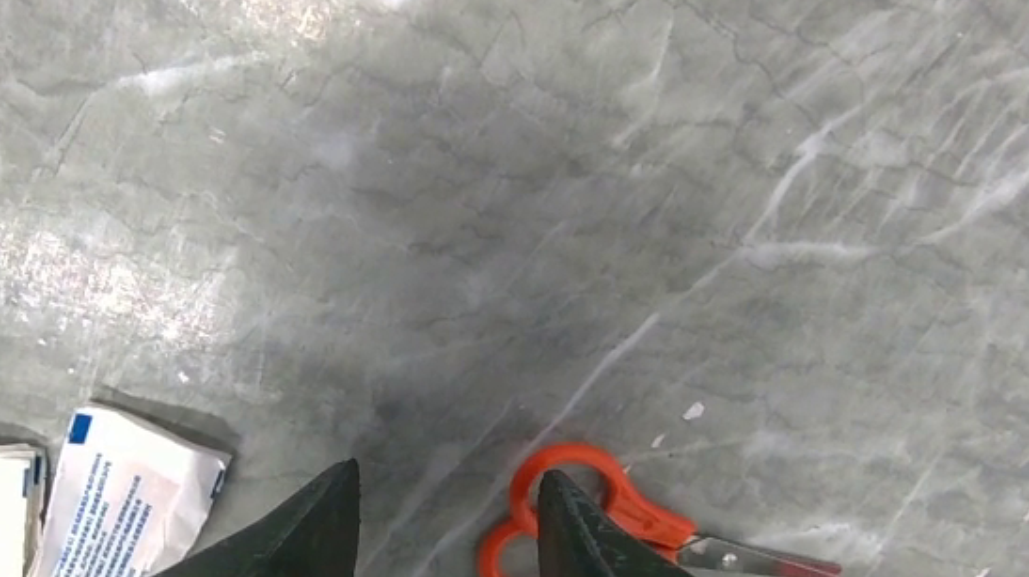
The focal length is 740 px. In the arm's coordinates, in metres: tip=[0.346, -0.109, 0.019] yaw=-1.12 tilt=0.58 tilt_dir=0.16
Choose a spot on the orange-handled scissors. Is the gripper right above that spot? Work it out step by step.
Orange-handled scissors: pixel (678, 538)
Spot straight below the gripper: (442, 464)
Error right in the picture ≈ 0.054 m
Error up in the picture ≈ -0.021 m
Picture right, in the arm's axes = (cos(yaw), sin(yaw)) = (cos(-1.12), sin(-1.12)) = (0.436, -0.900)
Picture up, in the arm's axes = (-sin(yaw), cos(yaw)) = (0.900, 0.436)
Move = error right × picture right + error up × picture up = 0.054 × (0.436, -0.900) + (-0.021) × (0.900, 0.436) = (0.005, -0.058) m
Goal = tip + move = (0.346, -0.109) + (0.005, -0.058) = (0.351, -0.167) m
Distance to move = √(0.005² + (-0.058)²) = 0.058 m
Lined up (within 0.02 m)? 0.058 ≥ 0.02, so no
